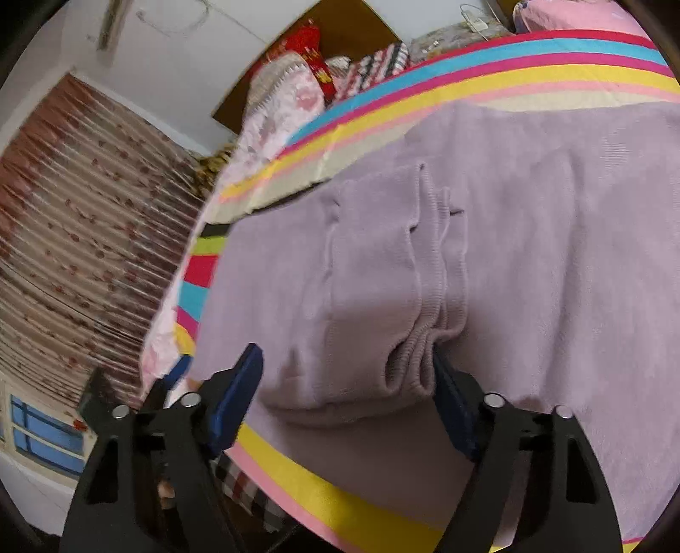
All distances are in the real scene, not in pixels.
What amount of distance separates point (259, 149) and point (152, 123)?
1.545 metres

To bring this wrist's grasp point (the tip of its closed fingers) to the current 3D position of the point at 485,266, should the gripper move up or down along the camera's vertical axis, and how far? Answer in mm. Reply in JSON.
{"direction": "up", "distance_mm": 44}

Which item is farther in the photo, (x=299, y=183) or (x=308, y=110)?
(x=308, y=110)

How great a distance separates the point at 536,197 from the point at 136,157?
8.360 ft

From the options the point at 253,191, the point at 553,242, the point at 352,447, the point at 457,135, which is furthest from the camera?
the point at 253,191

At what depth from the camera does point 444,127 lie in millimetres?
170

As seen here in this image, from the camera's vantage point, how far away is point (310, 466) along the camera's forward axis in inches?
5.43

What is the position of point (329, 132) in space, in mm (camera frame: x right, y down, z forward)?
(-21, -244, 378)

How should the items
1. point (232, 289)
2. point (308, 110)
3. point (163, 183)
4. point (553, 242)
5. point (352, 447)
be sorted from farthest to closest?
point (163, 183) → point (308, 110) → point (232, 289) → point (352, 447) → point (553, 242)

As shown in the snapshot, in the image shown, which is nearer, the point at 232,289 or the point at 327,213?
the point at 327,213

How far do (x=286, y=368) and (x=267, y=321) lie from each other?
0.052 metres

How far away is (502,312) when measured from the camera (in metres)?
0.104

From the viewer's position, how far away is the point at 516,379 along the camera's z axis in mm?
87

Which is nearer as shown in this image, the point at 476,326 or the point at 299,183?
the point at 476,326

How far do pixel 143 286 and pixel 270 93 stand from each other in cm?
159.9

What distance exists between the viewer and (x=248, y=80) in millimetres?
1269

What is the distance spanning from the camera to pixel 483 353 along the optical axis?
103mm

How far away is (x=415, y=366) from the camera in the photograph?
0.381 feet

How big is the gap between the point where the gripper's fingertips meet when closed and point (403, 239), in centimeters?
7.4

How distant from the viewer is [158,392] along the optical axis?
250 millimetres

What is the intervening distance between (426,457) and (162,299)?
82.95 inches

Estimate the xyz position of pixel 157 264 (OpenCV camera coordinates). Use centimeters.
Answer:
(-143.0, -13.7, 166.8)

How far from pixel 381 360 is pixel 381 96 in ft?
1.233

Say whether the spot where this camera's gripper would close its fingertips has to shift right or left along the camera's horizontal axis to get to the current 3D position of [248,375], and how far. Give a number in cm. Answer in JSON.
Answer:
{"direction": "left", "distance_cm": 3.8}

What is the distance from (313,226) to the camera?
221mm

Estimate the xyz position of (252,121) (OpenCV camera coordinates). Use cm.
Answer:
(-50.9, -90.6, 122.0)

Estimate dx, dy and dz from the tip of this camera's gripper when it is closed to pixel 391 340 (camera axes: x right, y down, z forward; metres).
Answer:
(0.024, -0.007, 0.001)
